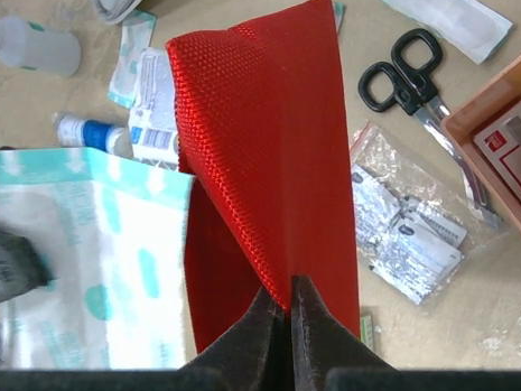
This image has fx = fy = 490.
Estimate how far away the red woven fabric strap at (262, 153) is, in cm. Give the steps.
Real span ~ 6.8 cm
Opposite edges: (251, 21), (274, 297)
Span in the image = sqrt((274 - 251)**2 + (297 - 21)**2) = 277 px
Distance = focal length * real span / span in the image = 490 * 6.8 / 277 = 12.0 cm
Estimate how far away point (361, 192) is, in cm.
36.0
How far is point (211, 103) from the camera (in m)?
0.10
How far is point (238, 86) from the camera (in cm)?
10.6
